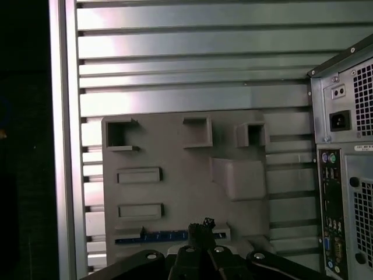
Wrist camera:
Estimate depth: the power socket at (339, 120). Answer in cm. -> 28.3 cm
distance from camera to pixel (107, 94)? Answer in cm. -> 31.1 cm
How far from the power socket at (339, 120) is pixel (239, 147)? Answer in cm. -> 12.6 cm
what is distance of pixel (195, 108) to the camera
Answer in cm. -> 31.5 cm
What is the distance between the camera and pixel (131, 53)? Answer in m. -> 0.314 m
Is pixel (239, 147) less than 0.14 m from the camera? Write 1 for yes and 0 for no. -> 0
